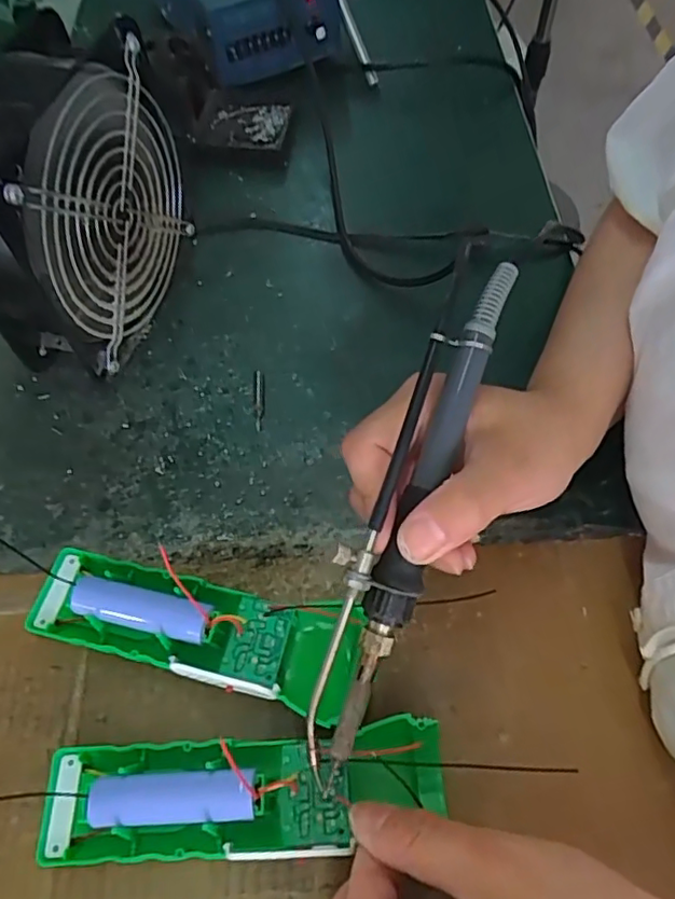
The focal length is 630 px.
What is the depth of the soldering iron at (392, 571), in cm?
23.9
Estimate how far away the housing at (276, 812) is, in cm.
24.7
